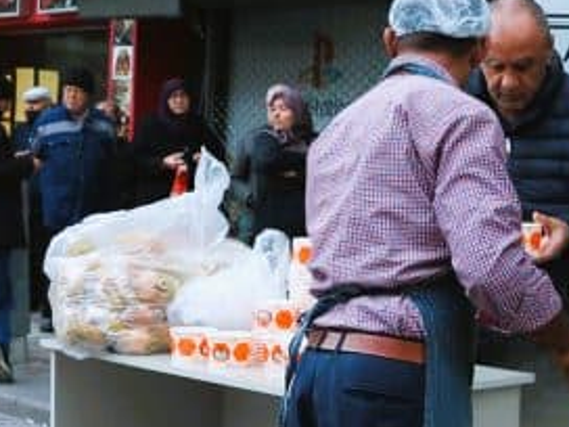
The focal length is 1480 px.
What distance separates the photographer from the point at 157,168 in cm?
1113

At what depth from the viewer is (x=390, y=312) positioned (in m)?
3.15

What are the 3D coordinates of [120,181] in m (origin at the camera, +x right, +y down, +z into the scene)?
(-1.17, -0.23, 10.88)

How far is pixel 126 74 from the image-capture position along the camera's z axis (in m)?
13.2

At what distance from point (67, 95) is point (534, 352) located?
20.9ft

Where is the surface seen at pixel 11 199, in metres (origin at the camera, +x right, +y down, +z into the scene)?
(-1.70, -0.08, 9.51)

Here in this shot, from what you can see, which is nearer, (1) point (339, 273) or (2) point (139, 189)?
(1) point (339, 273)

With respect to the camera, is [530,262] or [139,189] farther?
[139,189]

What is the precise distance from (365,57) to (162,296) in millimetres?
6670

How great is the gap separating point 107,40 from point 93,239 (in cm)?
955

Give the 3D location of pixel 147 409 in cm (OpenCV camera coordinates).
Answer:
(-48, 70, 532)

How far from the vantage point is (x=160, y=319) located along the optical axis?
473cm

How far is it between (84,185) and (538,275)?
311 inches

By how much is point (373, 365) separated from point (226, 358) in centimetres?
134

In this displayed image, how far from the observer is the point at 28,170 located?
9450mm

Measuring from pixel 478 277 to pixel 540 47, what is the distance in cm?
175

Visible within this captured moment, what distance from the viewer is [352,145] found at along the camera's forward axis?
3.24 meters

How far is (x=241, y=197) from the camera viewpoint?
9745 millimetres

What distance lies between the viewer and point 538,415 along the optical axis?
16.9 feet

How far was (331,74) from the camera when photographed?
37.8 feet
